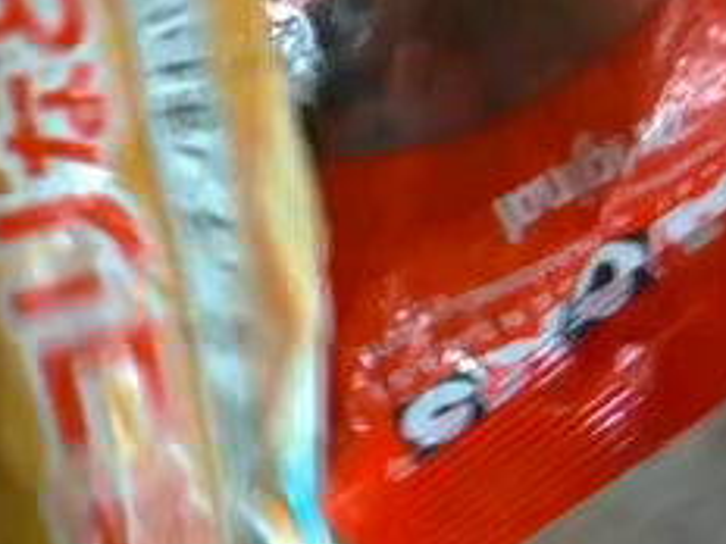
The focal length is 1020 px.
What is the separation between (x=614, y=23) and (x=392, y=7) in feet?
0.107

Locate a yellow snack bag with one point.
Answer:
(73, 270)

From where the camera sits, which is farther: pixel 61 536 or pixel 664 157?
pixel 664 157

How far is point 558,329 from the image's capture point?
0.173 meters

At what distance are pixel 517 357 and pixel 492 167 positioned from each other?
3.2 centimetres

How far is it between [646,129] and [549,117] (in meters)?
0.014

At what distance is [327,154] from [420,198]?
0.052ft

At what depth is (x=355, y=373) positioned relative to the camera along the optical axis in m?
0.167

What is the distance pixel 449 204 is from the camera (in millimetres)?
162

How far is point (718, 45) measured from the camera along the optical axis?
0.164 metres

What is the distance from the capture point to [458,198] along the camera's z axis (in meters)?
0.162

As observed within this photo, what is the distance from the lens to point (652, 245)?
17.2 cm

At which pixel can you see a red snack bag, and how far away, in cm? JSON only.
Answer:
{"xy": [577, 270], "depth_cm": 16.8}

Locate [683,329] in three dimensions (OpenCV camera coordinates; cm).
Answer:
(5.0, 0.9, 17.9)

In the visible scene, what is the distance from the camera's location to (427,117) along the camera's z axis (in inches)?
6.32

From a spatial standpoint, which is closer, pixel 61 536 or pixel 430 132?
pixel 61 536

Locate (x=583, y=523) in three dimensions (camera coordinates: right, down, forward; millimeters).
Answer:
(44, 53, 232)

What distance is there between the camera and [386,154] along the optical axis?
161 millimetres
